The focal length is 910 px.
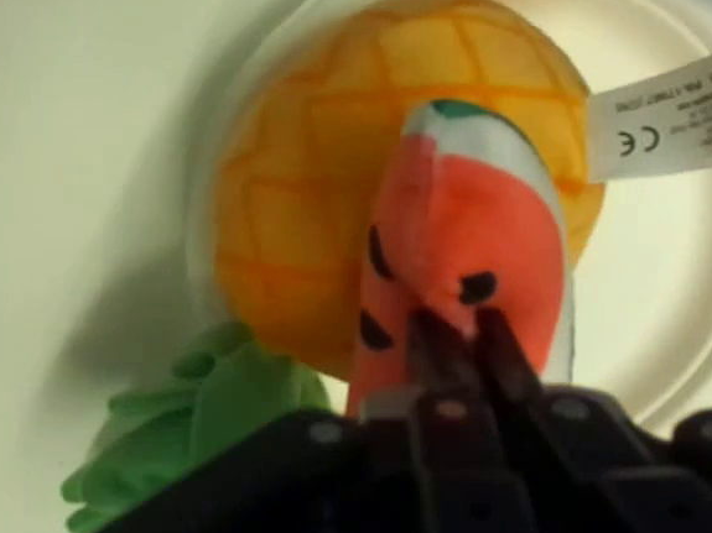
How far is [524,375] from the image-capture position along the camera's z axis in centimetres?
14.2

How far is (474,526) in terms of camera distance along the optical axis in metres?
0.096

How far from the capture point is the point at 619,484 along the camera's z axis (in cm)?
10.5

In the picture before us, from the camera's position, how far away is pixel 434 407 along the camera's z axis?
12.9 centimetres

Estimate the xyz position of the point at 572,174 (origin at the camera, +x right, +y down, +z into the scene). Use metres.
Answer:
(0.047, -0.020, 0.204)

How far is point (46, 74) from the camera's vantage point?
243 mm

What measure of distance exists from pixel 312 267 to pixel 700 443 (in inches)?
3.77

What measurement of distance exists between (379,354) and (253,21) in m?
0.119

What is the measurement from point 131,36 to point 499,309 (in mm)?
137

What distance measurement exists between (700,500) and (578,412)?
0.028 metres

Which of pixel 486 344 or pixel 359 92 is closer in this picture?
pixel 486 344

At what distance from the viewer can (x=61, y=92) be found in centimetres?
24.6

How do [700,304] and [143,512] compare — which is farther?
[700,304]

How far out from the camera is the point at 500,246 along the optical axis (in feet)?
0.550

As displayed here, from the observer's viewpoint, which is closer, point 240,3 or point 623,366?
point 240,3

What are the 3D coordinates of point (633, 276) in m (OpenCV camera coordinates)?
(0.087, 0.003, 0.293)

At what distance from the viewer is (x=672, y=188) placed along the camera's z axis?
0.284 m
